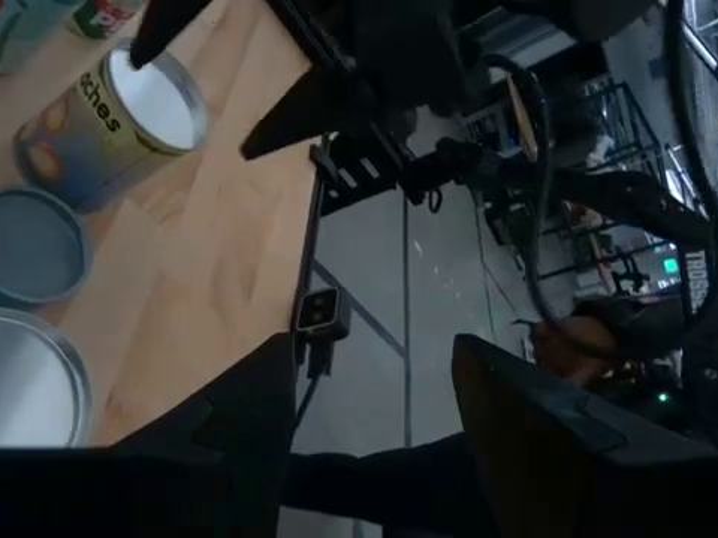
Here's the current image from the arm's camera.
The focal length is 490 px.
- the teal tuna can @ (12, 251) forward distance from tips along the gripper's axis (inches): 5.6
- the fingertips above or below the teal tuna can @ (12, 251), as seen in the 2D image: below
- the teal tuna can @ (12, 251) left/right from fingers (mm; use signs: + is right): -180
